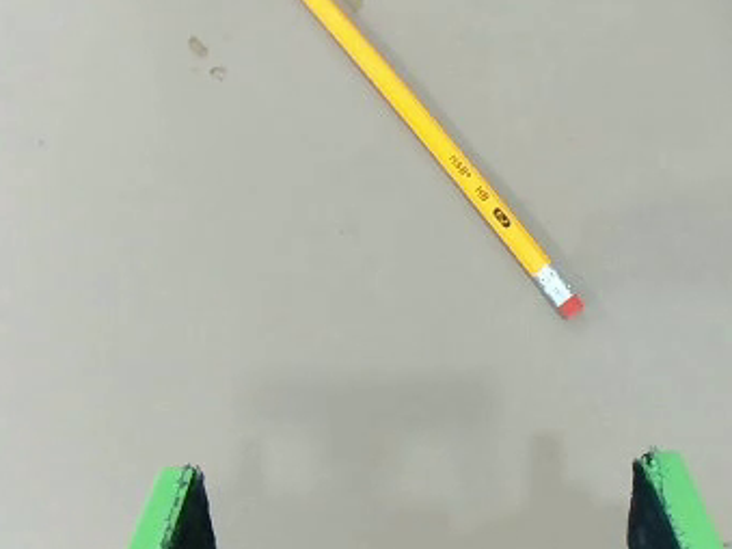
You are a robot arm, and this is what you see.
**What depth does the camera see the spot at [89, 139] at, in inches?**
10.9 in.

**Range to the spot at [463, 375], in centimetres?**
24.4 cm.

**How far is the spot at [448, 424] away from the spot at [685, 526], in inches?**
5.2 in.

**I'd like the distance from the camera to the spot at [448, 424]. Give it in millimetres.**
243 mm.

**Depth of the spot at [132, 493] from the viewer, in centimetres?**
25.9 cm.

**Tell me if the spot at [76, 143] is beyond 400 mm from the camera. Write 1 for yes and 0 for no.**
0

